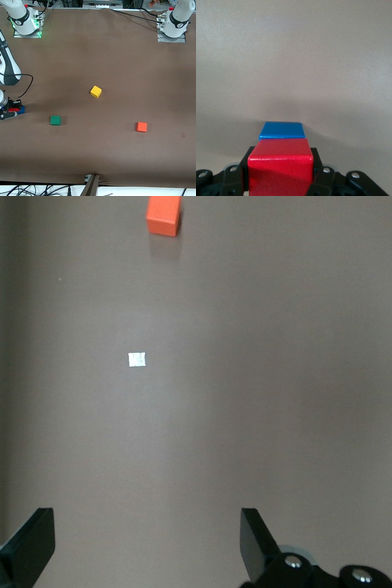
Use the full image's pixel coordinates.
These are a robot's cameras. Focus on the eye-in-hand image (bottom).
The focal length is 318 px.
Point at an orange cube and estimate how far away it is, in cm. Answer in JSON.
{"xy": [163, 215], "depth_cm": 50.7}
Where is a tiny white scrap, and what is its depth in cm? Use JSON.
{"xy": [137, 358], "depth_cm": 56.8}
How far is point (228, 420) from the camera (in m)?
0.57
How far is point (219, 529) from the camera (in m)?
0.58
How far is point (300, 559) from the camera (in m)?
0.10
